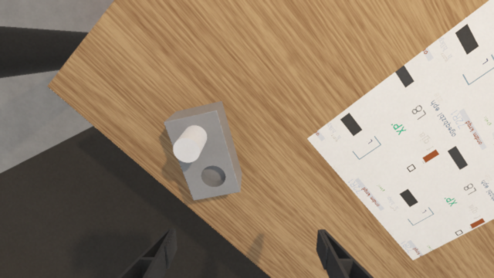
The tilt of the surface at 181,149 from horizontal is 0 deg.
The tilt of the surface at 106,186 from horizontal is 90 deg.
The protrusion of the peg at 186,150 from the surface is 3 cm.
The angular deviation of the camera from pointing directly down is 22 deg.
